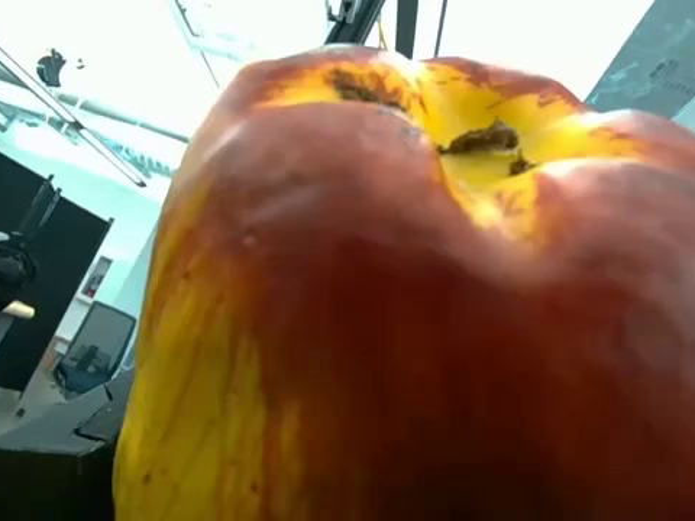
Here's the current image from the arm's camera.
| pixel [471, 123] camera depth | 0.08 m |
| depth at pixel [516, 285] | 0.05 m |
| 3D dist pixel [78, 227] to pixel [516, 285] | 3.96 m |
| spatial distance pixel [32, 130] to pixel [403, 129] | 4.89 m |
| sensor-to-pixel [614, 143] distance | 0.07 m |
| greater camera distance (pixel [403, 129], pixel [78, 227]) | Pixel [78, 227] |
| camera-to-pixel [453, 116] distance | 0.08 m |
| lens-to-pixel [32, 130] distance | 3.95 m |
